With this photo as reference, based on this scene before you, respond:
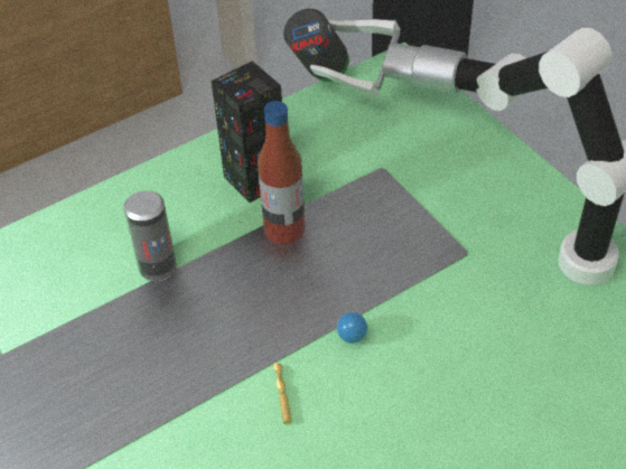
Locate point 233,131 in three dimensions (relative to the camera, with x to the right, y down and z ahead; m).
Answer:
(-0.111, -0.145, 1.466)

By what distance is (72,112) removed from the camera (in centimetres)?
290.5

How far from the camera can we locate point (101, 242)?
150.7cm

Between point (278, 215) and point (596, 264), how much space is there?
0.445m

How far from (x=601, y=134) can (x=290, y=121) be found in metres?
0.563

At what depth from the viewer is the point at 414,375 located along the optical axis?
134.0 cm

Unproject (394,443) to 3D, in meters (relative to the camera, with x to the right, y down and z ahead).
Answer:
(0.101, 0.259, 1.274)

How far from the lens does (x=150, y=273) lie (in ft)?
4.713

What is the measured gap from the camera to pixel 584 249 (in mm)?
1402

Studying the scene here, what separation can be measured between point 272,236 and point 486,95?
1.241 ft

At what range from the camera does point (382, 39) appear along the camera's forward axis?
278.0cm

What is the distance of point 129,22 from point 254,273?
155.8 centimetres

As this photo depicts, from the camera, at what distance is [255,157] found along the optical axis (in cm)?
149.3

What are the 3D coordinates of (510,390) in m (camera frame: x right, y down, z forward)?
(0.253, 0.200, 1.320)

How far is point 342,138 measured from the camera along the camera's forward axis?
1.638 meters

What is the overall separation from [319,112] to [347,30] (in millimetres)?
137

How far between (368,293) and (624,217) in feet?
4.960

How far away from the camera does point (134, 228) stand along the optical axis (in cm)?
137.1
